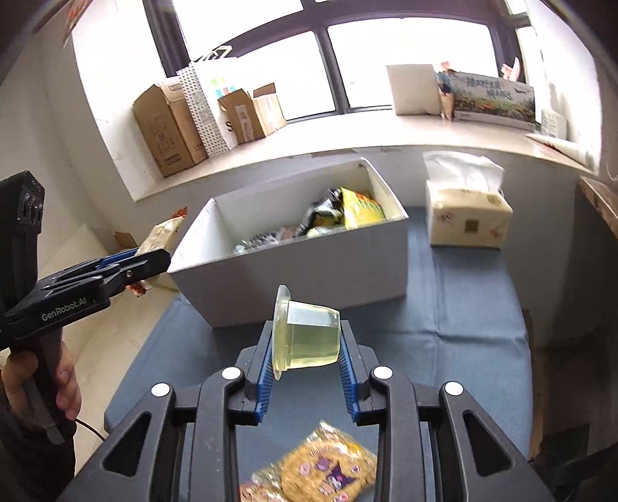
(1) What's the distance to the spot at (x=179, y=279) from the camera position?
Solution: 26.5 centimeters
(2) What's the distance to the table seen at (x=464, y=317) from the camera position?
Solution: 23.5 centimeters
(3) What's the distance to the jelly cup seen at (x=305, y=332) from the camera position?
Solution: 10.5 centimeters
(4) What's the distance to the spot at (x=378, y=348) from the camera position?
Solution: 24.6 centimeters
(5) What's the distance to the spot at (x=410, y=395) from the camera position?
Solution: 6.0 centimeters
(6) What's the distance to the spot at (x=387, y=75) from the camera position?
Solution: 51.6 centimeters
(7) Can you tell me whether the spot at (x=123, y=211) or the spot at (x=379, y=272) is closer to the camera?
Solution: the spot at (x=379, y=272)
